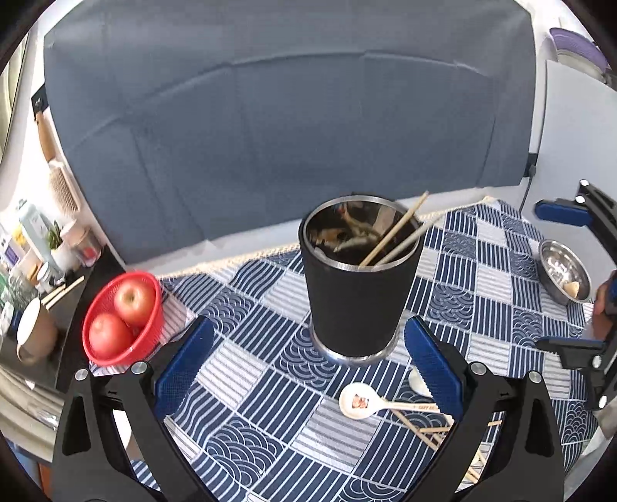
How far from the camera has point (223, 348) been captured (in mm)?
289

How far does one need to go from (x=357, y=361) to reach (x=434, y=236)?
28.4 centimetres

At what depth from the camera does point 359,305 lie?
18.2cm

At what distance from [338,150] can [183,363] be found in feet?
1.301

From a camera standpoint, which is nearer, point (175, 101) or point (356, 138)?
point (175, 101)

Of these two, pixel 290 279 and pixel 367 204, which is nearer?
pixel 367 204

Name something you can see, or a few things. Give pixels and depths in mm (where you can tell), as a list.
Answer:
- grey backdrop (289,116): 334 mm
- steel bowl (565,276)
- black utensil cup (357,294): 173 mm
- beige mug (33,332)

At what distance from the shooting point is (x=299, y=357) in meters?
0.274

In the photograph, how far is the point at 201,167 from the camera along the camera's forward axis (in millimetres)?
358

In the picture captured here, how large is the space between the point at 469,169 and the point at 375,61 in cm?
35.7

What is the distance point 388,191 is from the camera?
0.470 m

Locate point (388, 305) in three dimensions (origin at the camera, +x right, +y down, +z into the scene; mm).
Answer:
(67, 45, 188)

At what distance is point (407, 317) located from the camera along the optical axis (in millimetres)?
295

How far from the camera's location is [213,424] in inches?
8.19

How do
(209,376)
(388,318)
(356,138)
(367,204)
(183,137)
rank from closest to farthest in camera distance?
(388,318) → (367,204) → (209,376) → (183,137) → (356,138)

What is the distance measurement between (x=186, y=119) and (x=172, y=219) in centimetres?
19.8

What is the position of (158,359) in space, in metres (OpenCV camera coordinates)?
(-0.057, 0.041, 0.070)

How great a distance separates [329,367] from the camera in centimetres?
26.0
